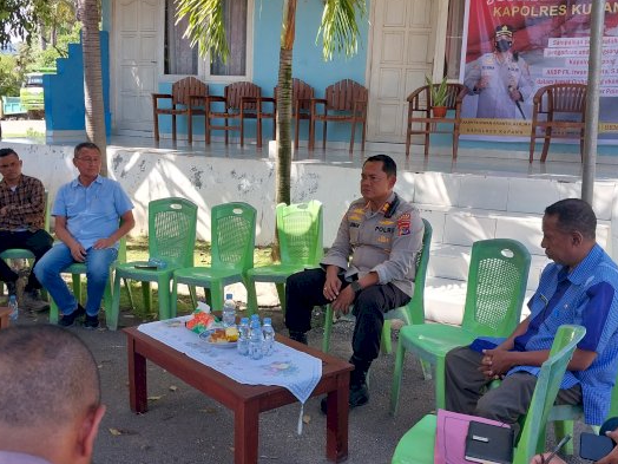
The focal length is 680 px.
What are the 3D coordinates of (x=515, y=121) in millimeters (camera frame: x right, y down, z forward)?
(2546, -1363, 8357)

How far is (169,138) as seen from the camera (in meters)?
10.3

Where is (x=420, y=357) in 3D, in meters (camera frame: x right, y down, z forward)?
(0.59, 0.66, 3.60)

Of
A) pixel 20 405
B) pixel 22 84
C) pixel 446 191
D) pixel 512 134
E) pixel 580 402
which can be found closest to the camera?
pixel 20 405

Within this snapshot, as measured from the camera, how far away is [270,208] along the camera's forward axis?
7.36m

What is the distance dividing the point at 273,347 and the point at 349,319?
6.87 ft

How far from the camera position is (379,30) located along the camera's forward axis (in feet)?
30.0

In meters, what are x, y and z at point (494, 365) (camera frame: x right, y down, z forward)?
(0.82, 0.59, 3.01)

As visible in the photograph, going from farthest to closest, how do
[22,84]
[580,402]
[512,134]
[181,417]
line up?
[22,84] > [512,134] > [181,417] > [580,402]

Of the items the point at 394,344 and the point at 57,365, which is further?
the point at 394,344

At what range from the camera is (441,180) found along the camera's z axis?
6694 mm

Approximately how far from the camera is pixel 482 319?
3929 mm

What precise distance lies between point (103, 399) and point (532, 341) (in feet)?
7.68

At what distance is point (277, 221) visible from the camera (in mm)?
5316

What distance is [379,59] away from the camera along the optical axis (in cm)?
919

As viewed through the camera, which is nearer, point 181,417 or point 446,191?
point 181,417

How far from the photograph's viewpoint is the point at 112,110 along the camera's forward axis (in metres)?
11.1

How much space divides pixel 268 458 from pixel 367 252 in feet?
5.14

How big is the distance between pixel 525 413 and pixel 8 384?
2.20 metres

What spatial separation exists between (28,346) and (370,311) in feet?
9.71

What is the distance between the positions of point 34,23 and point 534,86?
7335 mm

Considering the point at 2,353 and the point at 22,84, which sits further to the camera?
the point at 22,84

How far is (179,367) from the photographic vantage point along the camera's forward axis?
326 centimetres
